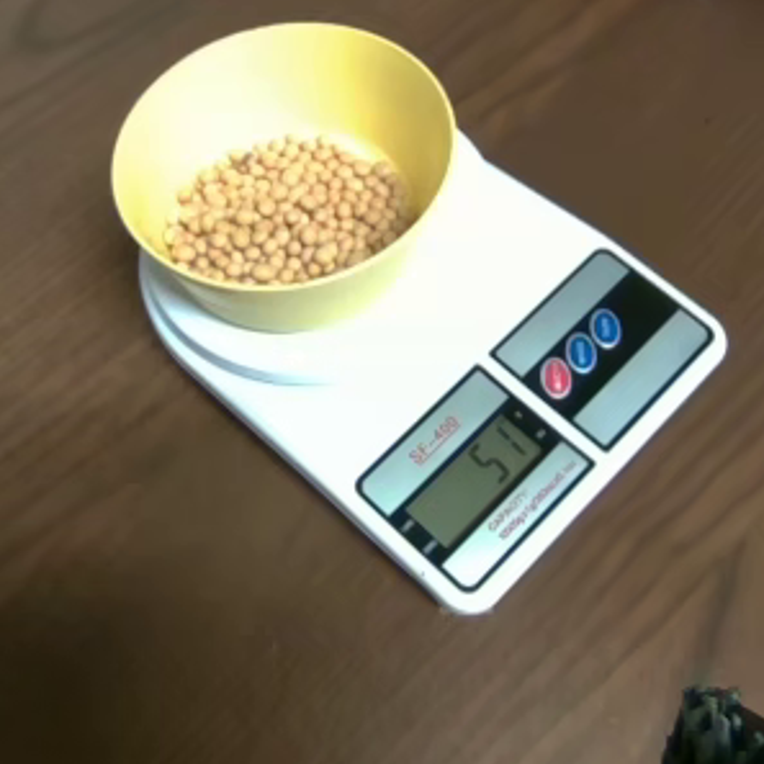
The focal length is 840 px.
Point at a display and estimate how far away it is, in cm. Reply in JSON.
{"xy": [497, 456], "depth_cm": 29.7}
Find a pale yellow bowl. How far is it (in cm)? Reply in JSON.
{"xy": [281, 81], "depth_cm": 32.2}
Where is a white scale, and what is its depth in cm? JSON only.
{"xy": [459, 410], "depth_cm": 30.3}
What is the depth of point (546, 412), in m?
0.302
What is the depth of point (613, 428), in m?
0.299
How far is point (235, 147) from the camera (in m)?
0.333
